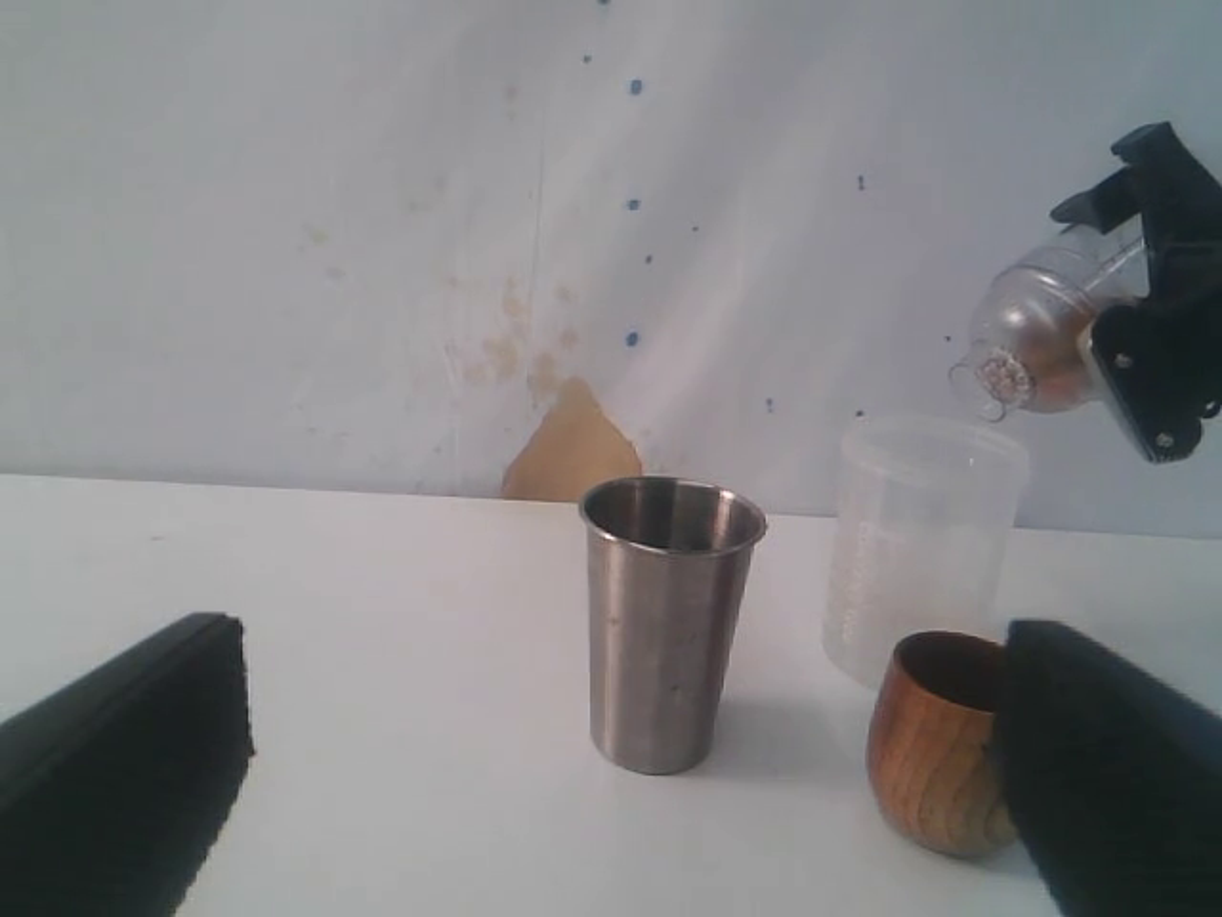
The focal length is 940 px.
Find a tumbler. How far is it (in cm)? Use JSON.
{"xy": [669, 633], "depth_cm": 41.4}
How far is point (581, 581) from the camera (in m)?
0.633
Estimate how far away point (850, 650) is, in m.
0.541
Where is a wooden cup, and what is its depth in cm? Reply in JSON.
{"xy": [936, 747], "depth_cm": 38.9}
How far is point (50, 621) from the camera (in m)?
0.538
